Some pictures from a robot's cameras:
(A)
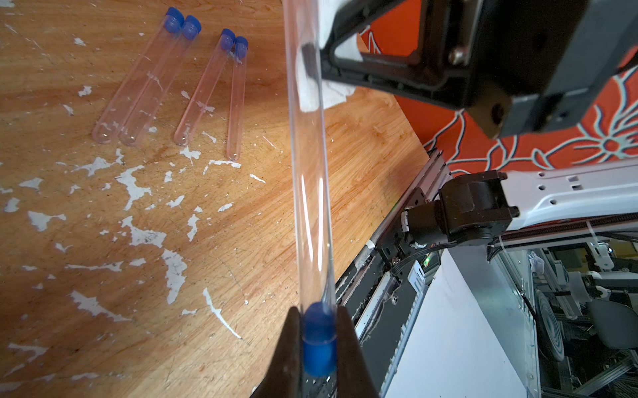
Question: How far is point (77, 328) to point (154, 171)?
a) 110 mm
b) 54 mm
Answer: a)

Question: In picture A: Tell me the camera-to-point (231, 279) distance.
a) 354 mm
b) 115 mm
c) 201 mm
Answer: c)

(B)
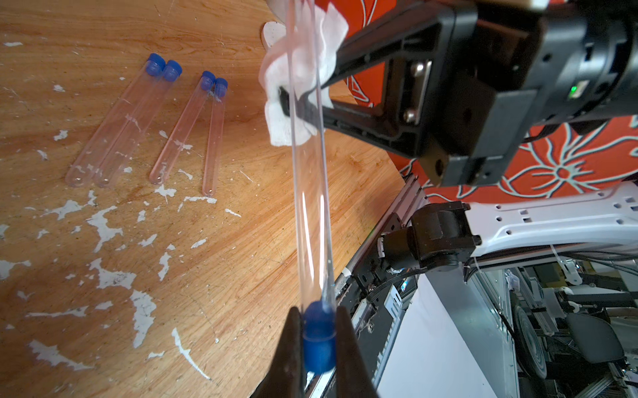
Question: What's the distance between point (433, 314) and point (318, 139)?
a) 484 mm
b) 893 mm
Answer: a)

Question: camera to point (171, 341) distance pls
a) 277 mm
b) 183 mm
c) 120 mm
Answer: b)

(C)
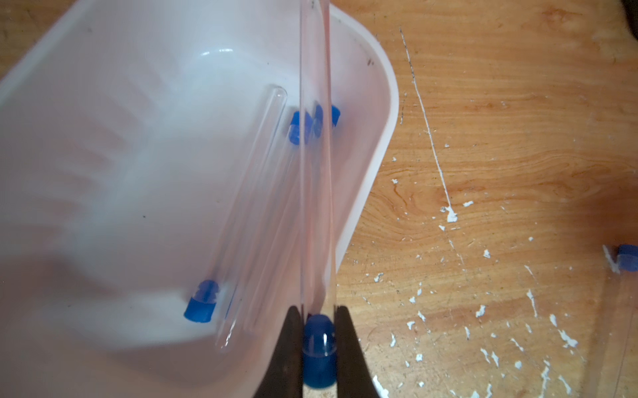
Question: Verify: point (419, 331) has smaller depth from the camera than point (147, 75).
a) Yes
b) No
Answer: b)

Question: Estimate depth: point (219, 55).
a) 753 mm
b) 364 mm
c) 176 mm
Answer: c)

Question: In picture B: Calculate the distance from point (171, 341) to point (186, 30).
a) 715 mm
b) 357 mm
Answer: b)

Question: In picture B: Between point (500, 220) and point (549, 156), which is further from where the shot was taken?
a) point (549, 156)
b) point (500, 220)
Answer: a)

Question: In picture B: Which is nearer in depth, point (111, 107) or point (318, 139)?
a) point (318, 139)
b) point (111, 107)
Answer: a)

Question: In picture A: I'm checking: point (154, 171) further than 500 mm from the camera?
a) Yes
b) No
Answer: b)

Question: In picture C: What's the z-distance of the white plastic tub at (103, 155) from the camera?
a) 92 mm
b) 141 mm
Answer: b)

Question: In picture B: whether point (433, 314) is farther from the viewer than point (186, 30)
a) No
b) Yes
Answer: b)

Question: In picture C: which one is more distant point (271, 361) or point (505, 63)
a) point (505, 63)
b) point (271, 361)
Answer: a)

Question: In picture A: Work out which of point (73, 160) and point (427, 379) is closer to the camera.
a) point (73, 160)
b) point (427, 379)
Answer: a)

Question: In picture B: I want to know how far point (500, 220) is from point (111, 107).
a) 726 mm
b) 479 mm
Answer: b)

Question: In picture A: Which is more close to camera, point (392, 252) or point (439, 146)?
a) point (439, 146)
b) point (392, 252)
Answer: b)

